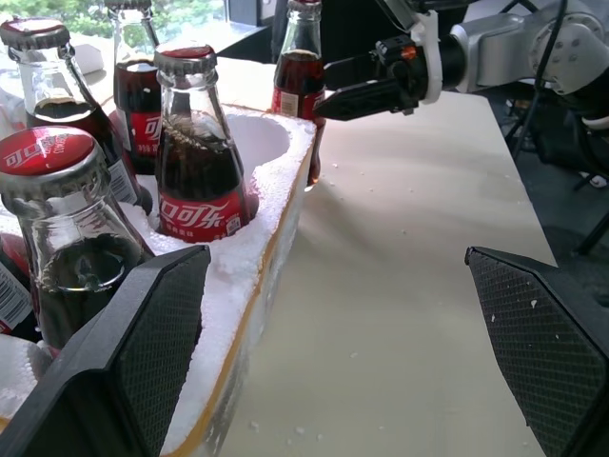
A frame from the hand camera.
* **the point at x=570, y=290 depth value (centimetres):** 7.0
* **shallower of the point at x=205, y=355 and the point at x=51, y=84:** point at x=205, y=355
* **the point at x=505, y=243 camera range (centimetres):** 34.5
* **depth at the point at x=307, y=402 (centimetres):** 22.2
* **more distant: the point at x=28, y=117 or the point at x=84, y=249:** point at x=28, y=117
* **the point at x=205, y=355 / the point at x=28, y=117 distance (centimetres):** 16.0
